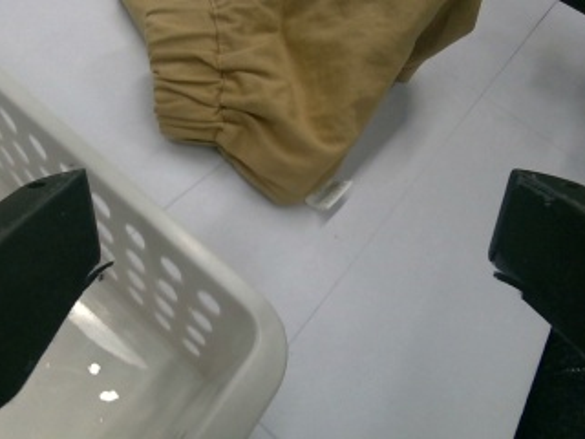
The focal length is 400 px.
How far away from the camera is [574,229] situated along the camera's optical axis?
2.82 inches

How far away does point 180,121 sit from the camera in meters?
0.209

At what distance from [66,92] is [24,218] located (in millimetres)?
201

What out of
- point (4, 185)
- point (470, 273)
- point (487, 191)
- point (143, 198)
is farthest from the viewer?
point (487, 191)

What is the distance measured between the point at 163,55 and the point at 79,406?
171 millimetres

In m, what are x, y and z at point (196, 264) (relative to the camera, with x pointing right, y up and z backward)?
(-0.026, -0.012, -0.105)

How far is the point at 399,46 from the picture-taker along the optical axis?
207 millimetres

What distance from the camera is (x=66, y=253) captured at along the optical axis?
7.3 cm

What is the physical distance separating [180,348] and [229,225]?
0.070 m

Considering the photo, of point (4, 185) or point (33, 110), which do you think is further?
point (4, 185)

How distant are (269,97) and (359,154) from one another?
8.3 cm

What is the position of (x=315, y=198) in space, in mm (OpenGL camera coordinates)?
(13, 12, -231)

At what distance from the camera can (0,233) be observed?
0.188 feet

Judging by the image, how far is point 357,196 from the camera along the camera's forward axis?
24.3 cm

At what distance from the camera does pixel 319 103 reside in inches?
8.44

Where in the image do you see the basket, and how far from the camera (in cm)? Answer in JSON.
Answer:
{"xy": [247, 315], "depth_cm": 10.4}

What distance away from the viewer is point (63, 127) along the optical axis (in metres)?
0.117

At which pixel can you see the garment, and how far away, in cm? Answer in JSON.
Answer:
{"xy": [284, 83], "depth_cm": 21.1}
